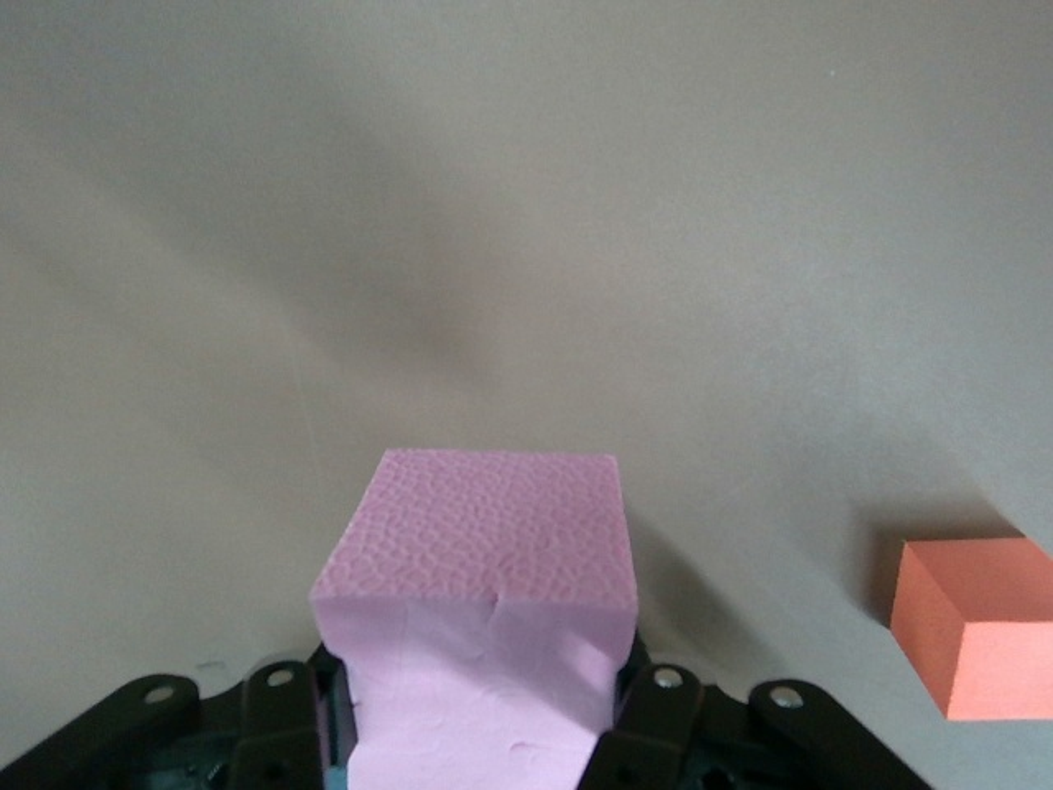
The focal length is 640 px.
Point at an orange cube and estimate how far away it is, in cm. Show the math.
Pixel: (979, 626)
Endpoints: (970, 540), (970, 720)
Apparent span = 720 - 540 = 180 px
Physical span ≈ 8.5 cm
Depth = focal length · physical span / apparent span = 640 · 8.5 / 180 = 30.2 cm
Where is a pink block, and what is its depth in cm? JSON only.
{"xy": [479, 594], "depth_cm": 11.6}
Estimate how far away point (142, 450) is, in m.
0.337
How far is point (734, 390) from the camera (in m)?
0.304
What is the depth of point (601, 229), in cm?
27.9
